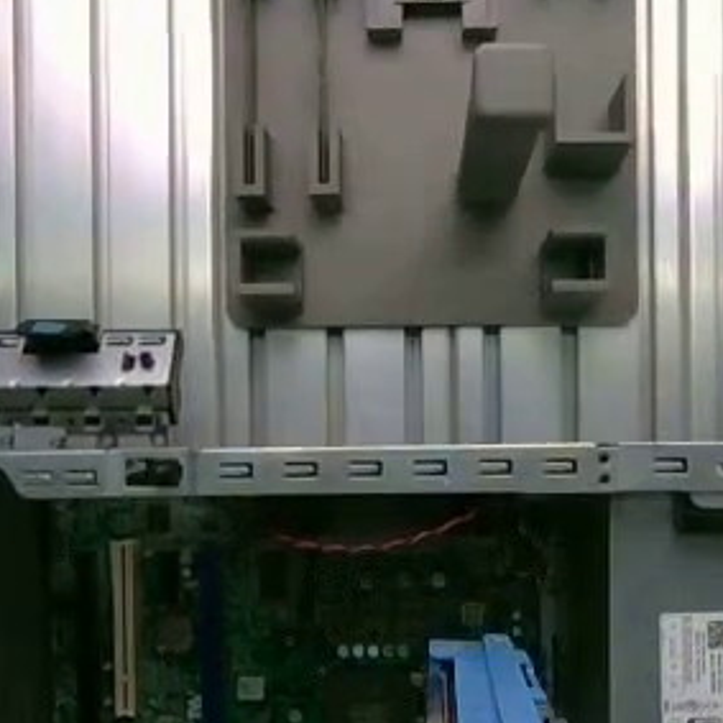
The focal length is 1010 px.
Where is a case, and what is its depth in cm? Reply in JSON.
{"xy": [376, 471], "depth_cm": 34.3}
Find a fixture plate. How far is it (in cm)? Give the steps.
Position in the image: (425, 126)
Opposite edges: (220, 100), (637, 100)
Apparent span = 637 − 220 = 417 px
True span ≈ 20.4 cm
Depth = focal length × true span ÷ apparent span = 1010 × 20.4 ÷ 417 = 49.4 cm
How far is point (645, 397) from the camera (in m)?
0.518
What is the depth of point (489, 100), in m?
0.368
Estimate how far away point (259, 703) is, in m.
0.501
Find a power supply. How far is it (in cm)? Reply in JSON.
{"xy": [719, 716], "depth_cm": 36.0}
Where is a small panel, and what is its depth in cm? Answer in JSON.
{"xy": [62, 371], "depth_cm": 38.4}
